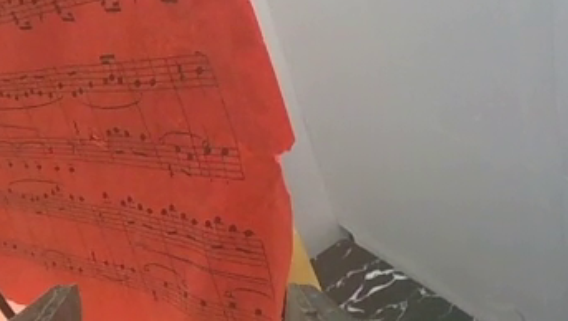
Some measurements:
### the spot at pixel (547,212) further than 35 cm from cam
yes

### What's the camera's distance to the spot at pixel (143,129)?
approx. 16.8 cm

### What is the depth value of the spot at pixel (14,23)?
approx. 18.3 cm

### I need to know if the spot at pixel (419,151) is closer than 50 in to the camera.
yes

